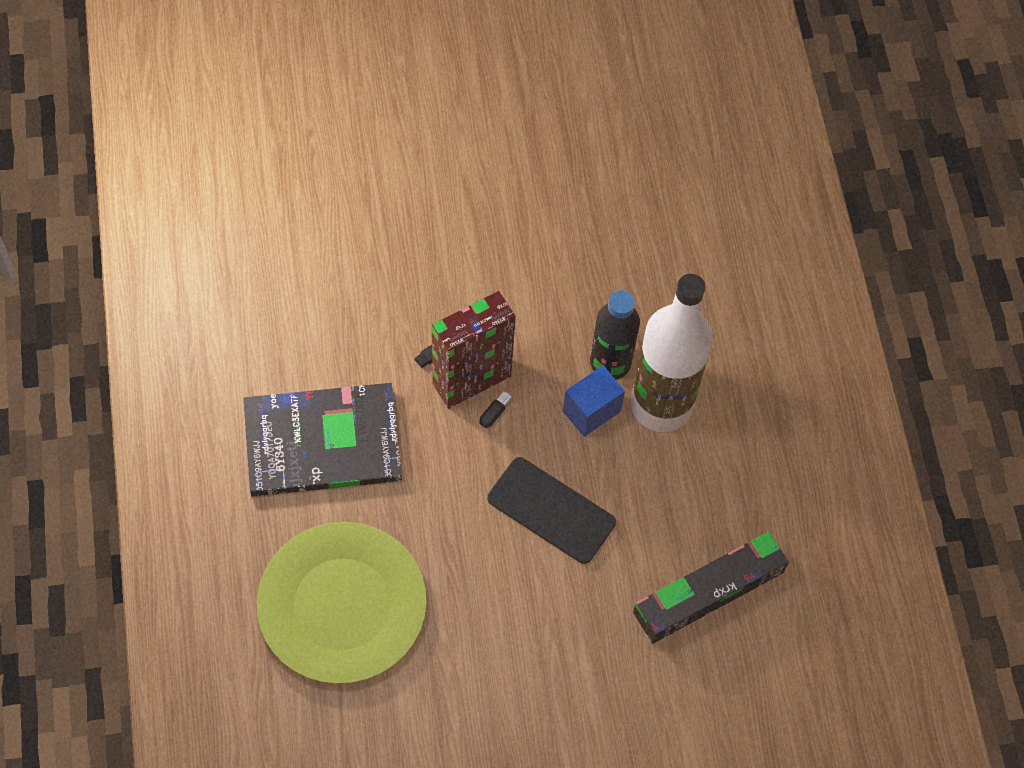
[request] Kindly provide the distance between the phone at pixel (551,510) and the box at pixel (473,349). Use meters. A rough figure will do.
[reply] Roughly 0.2 meters.
[request] Tell me the distance from the camera to pixel (344,542). Use meters. A rough figure will do.
[reply] Roughly 2.2 meters.
[request] Roughly how far is pixel (614,372) from the plate at pixel (341,602) in the actual scene? Use meters. A rough figure will do.
[reply] Roughly 0.4 meters.
[request] I'm wondering how far the bottle at pixel (672,359) is from pixel (303,384). Use meters. A rough figure will do.
[reply] Roughly 0.5 meters.
